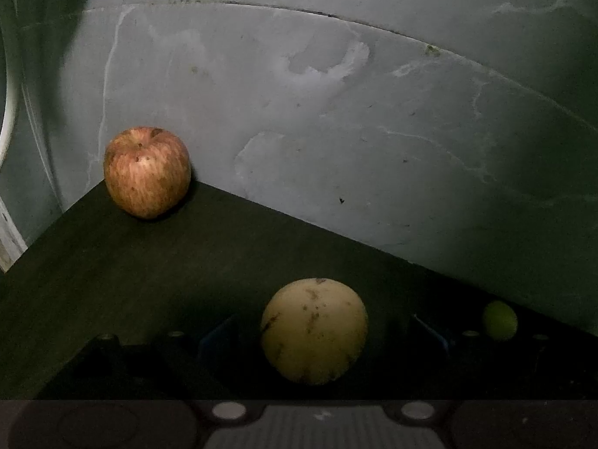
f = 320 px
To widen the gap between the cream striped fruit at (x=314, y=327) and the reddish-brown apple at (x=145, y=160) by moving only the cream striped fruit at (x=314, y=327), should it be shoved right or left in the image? right
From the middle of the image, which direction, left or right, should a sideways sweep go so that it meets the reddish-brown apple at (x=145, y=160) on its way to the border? left
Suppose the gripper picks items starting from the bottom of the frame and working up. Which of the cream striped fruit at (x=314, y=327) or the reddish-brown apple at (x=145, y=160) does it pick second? the reddish-brown apple
